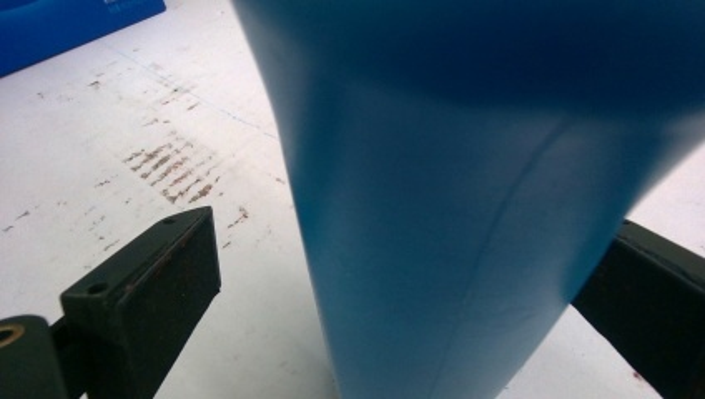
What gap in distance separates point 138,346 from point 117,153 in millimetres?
227

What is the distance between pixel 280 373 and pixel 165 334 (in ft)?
0.308

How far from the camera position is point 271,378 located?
0.150m

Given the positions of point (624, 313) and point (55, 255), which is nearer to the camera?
point (624, 313)

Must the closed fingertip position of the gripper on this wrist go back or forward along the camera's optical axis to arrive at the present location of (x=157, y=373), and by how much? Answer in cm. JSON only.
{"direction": "back", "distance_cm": 4.4}

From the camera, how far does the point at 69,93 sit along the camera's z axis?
29.5cm

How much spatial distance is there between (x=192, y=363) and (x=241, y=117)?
174 mm

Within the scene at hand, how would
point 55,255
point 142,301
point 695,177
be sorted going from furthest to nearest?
point 695,177, point 55,255, point 142,301

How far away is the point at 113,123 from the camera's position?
0.267 m

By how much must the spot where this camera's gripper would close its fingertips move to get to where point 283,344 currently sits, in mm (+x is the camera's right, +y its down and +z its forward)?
(-39, 56, 46)

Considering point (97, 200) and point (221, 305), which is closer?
point (221, 305)

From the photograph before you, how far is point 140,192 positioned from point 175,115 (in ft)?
0.255

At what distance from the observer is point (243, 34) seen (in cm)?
35.6

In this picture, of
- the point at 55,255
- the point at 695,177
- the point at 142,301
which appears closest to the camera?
the point at 142,301

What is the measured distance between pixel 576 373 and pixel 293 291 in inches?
4.99

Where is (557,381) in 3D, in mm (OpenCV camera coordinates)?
(84, 74, 146)

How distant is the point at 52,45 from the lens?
332 mm

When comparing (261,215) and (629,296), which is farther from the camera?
(261,215)

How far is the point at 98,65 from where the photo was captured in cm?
32.5

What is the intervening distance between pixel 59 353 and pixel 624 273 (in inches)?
3.99

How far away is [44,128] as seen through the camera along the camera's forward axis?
265 mm

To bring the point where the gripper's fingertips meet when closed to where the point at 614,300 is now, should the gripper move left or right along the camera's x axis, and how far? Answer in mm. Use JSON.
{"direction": "right", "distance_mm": 46}

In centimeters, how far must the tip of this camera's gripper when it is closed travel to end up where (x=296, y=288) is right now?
8.1

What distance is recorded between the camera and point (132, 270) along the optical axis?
0.208ft

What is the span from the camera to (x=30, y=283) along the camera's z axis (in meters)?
0.182

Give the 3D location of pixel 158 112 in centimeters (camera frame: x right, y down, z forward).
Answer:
(-14.7, -6.7, 27.4)

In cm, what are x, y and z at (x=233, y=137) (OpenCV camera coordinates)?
(-8.2, -4.4, 25.2)
